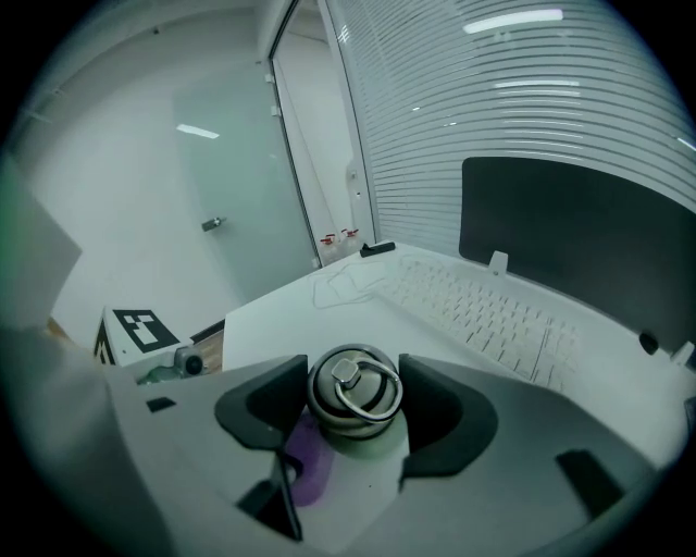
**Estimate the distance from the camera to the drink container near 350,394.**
About 88 millimeters.

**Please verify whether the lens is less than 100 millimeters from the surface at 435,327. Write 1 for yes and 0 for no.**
0

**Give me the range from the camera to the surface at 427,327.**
About 232 millimeters.

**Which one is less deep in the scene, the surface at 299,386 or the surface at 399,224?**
The surface at 299,386.

